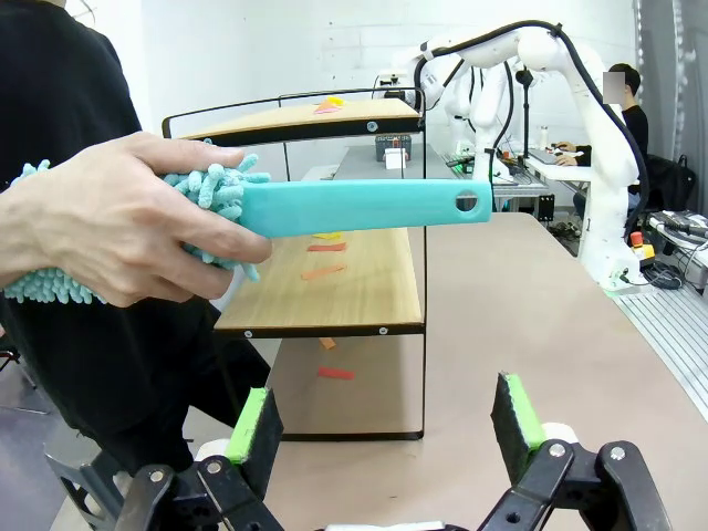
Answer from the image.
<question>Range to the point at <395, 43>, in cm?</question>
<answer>Somewhere near 272.5 centimeters.</answer>
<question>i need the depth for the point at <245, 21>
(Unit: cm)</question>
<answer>Close to 251.8 centimeters.</answer>
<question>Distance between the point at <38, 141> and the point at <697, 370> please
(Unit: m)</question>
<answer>Best guess: 1.154 meters.</answer>
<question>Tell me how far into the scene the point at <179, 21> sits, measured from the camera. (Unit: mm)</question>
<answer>Close to 1700 millimeters.</answer>
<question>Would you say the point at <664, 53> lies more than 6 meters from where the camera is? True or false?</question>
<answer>false</answer>
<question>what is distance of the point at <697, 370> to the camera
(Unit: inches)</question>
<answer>I'd say 24.8 inches.</answer>
